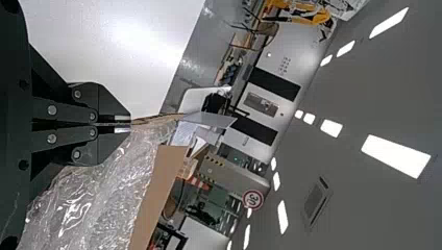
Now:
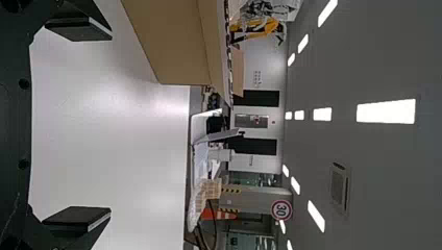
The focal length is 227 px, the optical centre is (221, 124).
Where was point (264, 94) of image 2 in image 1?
[284, 84]
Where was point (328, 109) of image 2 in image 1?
[339, 126]
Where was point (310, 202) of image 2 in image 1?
[282, 202]
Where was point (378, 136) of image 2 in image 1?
[374, 175]
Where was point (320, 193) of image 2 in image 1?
[295, 199]
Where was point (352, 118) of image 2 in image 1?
[358, 145]
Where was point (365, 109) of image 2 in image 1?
[374, 143]
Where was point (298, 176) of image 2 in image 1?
[282, 175]
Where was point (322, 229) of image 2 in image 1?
[282, 231]
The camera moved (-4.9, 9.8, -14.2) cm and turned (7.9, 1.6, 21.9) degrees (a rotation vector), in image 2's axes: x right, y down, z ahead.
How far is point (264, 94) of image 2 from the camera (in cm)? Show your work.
Match in image 1: (284, 84)
Lens distortion: small
With the camera's turn undone = (284, 84) rotated by (-7.9, -1.6, -21.9) degrees = (263, 96)
Disparity in y = 96 - 94 = 2 px, too small to triangulate
Depth by eye ≈ 1090.5 cm
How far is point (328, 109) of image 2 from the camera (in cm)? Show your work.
Match in image 1: (339, 126)
Lens distortion: small
With the camera's turn undone = (339, 126) rotated by (-7.9, -1.6, -21.9) degrees = (329, 114)
Disparity in y = 114 - 109 = 5 px, too small to triangulate
Depth by eye ≈ 495.7 cm
